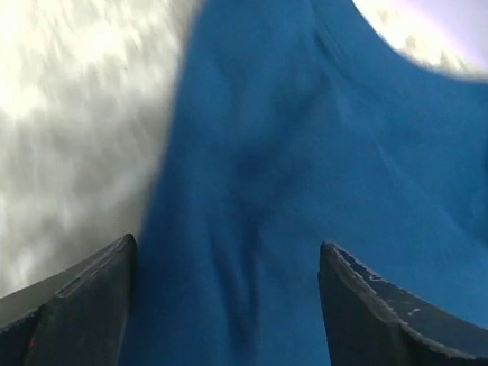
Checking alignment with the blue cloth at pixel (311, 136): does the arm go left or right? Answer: right
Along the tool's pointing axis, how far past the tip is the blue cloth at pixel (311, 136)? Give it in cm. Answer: about 6.0 centimeters
